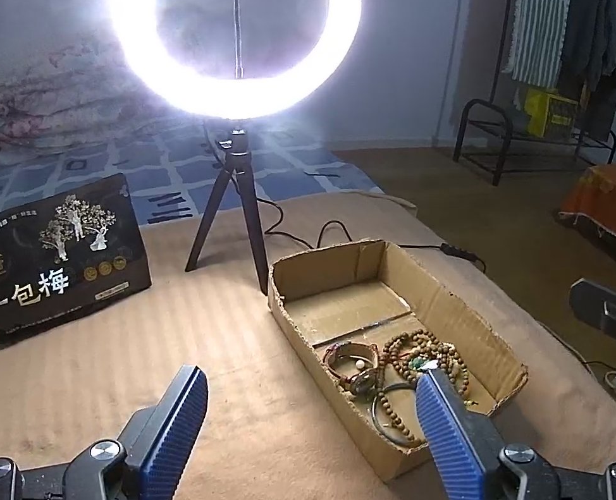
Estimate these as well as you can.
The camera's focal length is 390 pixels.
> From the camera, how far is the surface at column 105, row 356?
roughly 0.377 m
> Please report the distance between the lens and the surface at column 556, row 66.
roughly 1.697 m
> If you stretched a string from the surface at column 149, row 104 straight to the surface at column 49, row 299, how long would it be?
roughly 0.835 m
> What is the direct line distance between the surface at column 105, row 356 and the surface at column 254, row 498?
roughly 0.228 m
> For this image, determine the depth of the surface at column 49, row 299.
roughly 0.385 m
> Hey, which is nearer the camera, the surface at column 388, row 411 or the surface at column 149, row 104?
the surface at column 388, row 411
